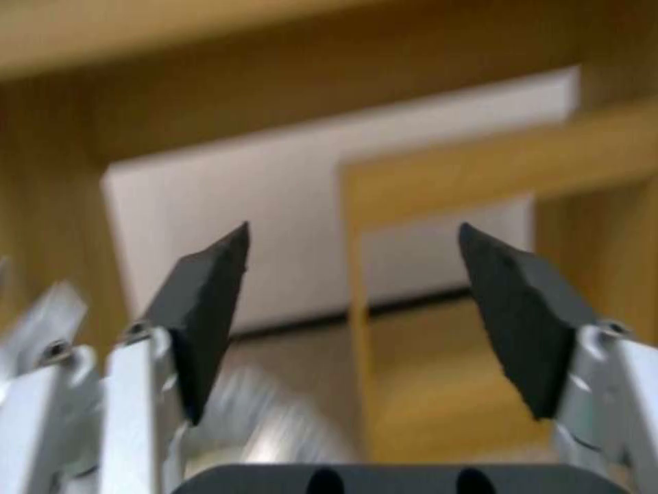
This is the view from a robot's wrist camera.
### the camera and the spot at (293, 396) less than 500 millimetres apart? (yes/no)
No.

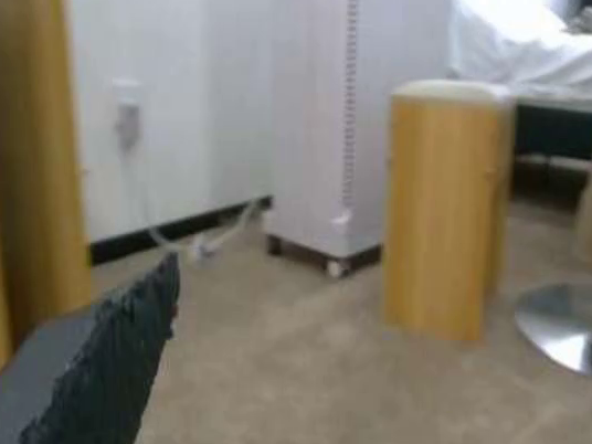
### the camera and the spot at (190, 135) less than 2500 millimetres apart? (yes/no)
Yes.

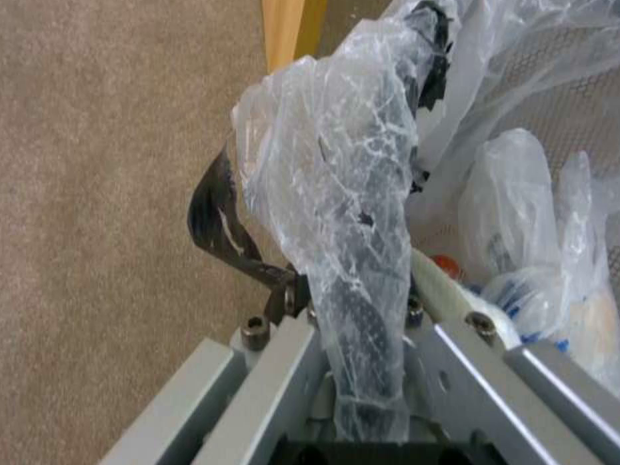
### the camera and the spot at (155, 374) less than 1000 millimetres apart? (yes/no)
Yes.

